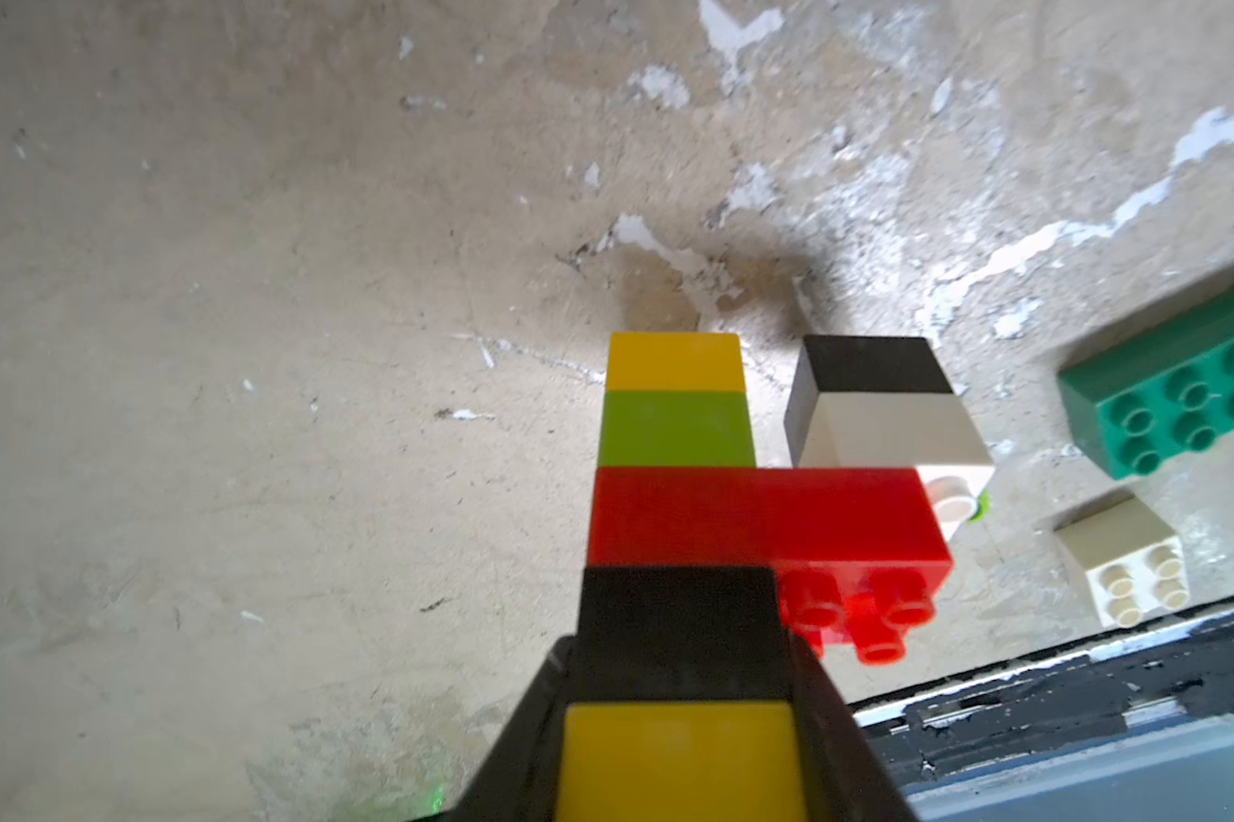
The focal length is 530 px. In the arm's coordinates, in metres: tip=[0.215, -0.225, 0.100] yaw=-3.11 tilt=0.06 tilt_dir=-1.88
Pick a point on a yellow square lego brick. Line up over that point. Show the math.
Yellow square lego brick: pixel (678, 774)
Going straight down, the gripper lands at: (680, 409)
Offset right in the image: about -0.002 m
Offset up in the image: about 0.011 m (as if seen from straight overhead; perspective puts the point's pixel below the landing spot)
Image right, in the arm's axes = (cos(yaw), sin(yaw)) = (cos(-3.11), sin(-3.11)) = (-1.000, -0.032)
Image up, in the arm's axes = (-sin(yaw), cos(yaw)) = (0.032, -1.000)
Move = offset right * image right + offset up * image up = -0.002 * (-1.000, -0.032) + 0.011 * (0.032, -1.000) = (0.002, -0.011) m
Target = tip + move = (0.215, -0.225) + (0.002, -0.011) = (0.217, -0.236) m
Length of the move = sqrt(0.002^2 + (-0.011)^2) = 0.011 m
Lined up before the move (within 0.02 m)? 0.011 < 0.02, so yes
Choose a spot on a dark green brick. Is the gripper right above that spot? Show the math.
Dark green brick: pixel (1200, 379)
Going straight down, the gripper lands at: (680, 409)
Offset right in the image: about 0.150 m
Offset up in the image: about 0.018 m
Image right, in the arm's axes = (cos(yaw), sin(yaw)) = (cos(-3.11), sin(-3.11)) = (-1.000, -0.032)
Image up, in the arm's axes = (-sin(yaw), cos(yaw)) = (0.032, -1.000)
Move = offset right * image right + offset up * image up = 0.150 * (-1.000, -0.032) + 0.018 * (0.032, -1.000) = (-0.149, -0.023) m
Target = tip + move = (0.215, -0.225) + (-0.149, -0.023) = (0.066, -0.248) m
Length of the move = sqrt((-0.149)^2 + (-0.023)^2) = 0.151 m
Lined up (within 0.02 m)? 0.151 >= 0.02, so no
